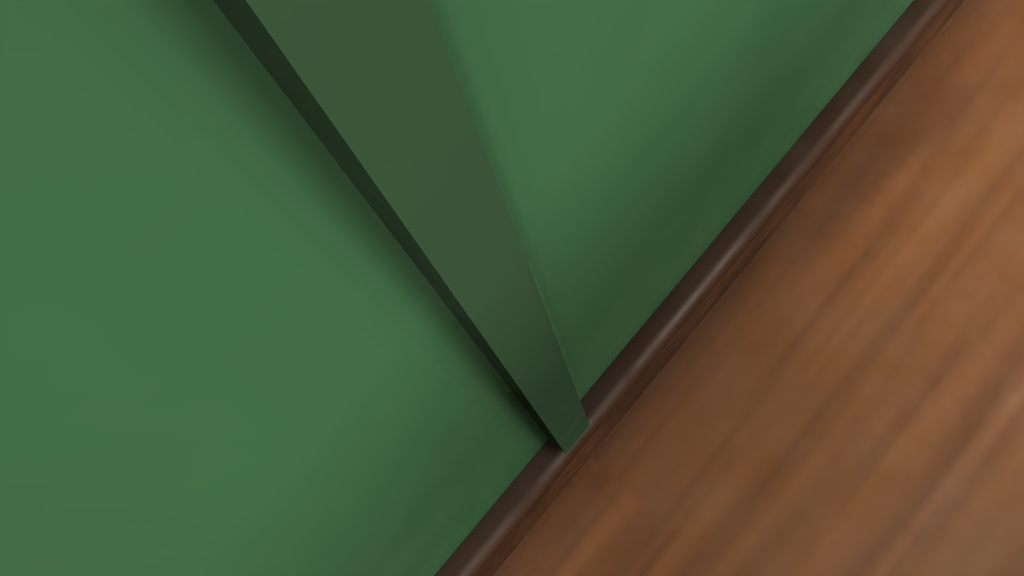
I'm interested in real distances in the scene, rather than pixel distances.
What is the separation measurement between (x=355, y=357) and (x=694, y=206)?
27.0 centimetres

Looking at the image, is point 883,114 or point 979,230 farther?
point 883,114

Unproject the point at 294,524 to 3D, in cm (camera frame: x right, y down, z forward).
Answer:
(-7.1, 7.8, 27.0)

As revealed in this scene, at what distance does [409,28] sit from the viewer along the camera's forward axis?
0.13m

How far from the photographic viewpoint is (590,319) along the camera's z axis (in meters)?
0.42

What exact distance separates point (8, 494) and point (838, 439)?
547 millimetres

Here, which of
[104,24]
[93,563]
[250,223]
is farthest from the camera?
[93,563]

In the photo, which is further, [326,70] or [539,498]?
[539,498]

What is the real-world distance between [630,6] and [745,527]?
1.463 feet

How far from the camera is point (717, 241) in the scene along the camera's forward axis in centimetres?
55.9

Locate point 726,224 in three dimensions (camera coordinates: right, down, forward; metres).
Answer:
(0.147, -0.043, 0.562)

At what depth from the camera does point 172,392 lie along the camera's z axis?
16.8 cm

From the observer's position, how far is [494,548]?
1.713ft

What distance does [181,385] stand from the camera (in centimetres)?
16.9

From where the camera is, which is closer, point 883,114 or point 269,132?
point 269,132

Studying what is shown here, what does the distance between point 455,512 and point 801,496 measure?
26.5 cm

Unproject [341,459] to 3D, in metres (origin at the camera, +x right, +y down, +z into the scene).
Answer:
(-0.055, 0.056, 0.267)

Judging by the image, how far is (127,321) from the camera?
14.4 cm

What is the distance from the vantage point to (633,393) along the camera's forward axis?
567 millimetres

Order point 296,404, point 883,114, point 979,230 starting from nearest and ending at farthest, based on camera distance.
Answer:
point 296,404
point 979,230
point 883,114

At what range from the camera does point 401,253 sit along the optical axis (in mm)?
210

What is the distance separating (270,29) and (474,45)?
0.07 m

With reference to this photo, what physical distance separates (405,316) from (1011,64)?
625mm
